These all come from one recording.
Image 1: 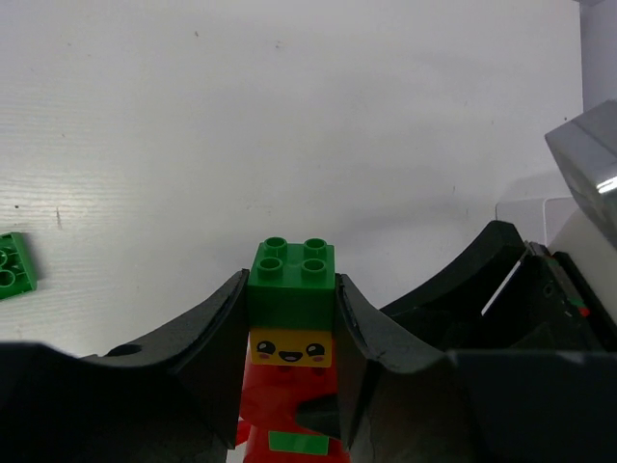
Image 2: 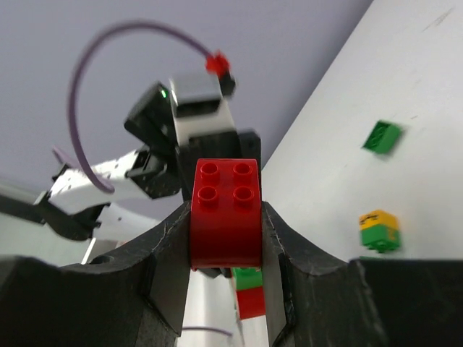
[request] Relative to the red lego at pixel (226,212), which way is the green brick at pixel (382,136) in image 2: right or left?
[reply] right
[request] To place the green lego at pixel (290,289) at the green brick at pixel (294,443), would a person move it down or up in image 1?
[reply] down
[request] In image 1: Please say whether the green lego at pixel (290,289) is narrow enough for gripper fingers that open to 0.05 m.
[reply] Yes
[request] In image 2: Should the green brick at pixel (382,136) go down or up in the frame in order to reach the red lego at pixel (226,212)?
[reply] down
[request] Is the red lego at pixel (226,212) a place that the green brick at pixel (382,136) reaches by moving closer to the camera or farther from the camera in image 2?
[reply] closer
